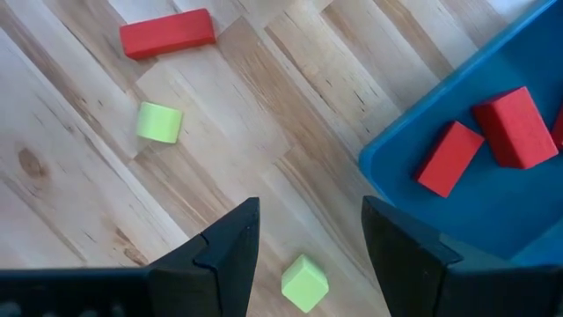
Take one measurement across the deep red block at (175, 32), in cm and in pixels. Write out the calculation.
Physical size ~ 7.8 cm
Opposite edges: (122, 44), (212, 25)
Apparent size = sqrt((212 - 122)**2 + (44 - 25)**2) = 92 px
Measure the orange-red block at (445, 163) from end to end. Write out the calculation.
Physical size ~ 6.0 cm
Opposite edges: (430, 188), (468, 128)
Apparent size = sqrt((468 - 430)**2 + (188 - 128)**2) = 71 px
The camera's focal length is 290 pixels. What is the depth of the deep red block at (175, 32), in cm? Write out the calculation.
Depth = focal length * physical size / apparent size = 290 * 7.8 / 92 = 24.6 cm
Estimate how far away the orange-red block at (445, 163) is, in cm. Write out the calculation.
Depth = focal length * physical size / apparent size = 290 * 6.0 / 71 = 24.5 cm
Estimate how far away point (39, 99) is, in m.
0.259
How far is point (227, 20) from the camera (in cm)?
25.5
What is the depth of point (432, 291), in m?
0.063
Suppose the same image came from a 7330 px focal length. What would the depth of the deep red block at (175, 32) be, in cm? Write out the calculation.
Depth = focal length * physical size / apparent size = 7330 * 7.8 / 92 = 621.5 cm
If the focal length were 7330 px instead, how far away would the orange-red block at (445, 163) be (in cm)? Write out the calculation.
Depth = focal length * physical size / apparent size = 7330 * 6.0 / 71 = 619.4 cm
